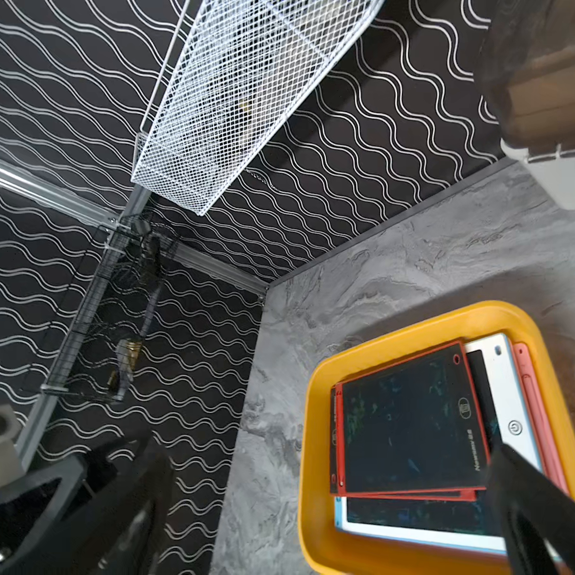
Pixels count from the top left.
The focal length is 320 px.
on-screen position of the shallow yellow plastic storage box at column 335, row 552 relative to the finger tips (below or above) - Below.
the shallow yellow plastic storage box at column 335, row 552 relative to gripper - Left: 0.001 meters / down: 0.412 meters / forward: 0.176 meters.
